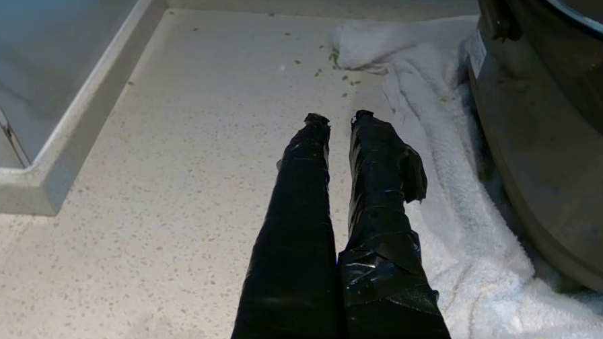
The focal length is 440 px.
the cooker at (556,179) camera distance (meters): 0.298
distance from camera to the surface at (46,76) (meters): 0.361
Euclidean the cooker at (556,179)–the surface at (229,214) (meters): 0.246
